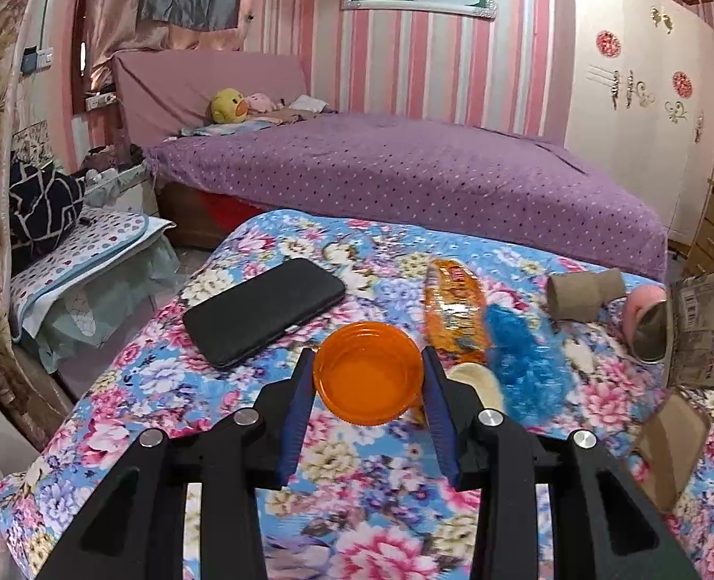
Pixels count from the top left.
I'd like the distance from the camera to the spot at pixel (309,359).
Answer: approx. 0.113 m
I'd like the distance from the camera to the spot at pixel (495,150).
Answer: approx. 1.184 m
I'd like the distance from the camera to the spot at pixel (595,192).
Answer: approx. 0.824 m
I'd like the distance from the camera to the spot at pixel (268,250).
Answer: approx. 0.386 m
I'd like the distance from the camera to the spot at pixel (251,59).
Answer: approx. 1.808 m
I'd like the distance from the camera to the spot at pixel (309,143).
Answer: approx. 1.098 m
